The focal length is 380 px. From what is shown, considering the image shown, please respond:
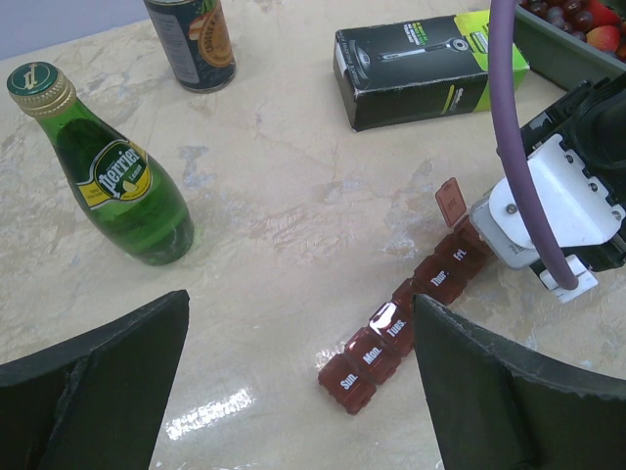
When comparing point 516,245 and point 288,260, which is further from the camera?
point 288,260

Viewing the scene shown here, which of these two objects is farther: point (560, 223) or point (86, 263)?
point (86, 263)

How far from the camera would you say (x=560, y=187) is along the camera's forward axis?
0.613 ft

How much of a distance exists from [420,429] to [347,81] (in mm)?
325

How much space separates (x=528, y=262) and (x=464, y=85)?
0.256 m

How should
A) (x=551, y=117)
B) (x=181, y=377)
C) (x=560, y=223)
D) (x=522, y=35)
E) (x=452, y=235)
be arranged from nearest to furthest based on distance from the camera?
(x=560, y=223) < (x=551, y=117) < (x=181, y=377) < (x=452, y=235) < (x=522, y=35)

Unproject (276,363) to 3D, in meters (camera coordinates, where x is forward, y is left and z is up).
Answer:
(0.309, 0.035, -0.102)

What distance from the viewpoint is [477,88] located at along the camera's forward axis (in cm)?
39.0

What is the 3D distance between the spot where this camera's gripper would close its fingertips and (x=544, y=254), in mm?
104

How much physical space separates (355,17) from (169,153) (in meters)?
0.307

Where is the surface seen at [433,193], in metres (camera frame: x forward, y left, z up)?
(0.379, -0.114, 0.044)

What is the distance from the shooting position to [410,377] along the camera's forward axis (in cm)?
30.3

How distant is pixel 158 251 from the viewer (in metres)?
0.320

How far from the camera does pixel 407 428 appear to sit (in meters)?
0.287

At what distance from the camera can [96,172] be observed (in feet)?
0.782

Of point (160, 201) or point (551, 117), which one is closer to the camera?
point (551, 117)

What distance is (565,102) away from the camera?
9.81 inches

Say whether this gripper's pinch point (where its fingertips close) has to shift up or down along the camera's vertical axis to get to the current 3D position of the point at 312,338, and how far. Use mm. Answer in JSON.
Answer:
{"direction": "down", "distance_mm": 59}

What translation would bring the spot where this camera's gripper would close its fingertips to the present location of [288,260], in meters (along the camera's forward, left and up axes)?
(0.201, 0.020, 0.004)

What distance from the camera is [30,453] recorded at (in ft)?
0.219

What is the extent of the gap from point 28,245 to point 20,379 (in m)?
0.367

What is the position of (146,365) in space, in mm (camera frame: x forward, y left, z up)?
(110, 50, -37)

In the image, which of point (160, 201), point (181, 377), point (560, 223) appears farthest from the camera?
point (181, 377)

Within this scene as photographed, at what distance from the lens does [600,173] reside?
209 mm

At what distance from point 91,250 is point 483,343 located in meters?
0.367

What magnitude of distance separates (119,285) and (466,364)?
328 millimetres

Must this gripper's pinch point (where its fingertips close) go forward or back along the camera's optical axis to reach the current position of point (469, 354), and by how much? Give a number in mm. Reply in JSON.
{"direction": "back", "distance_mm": 58}
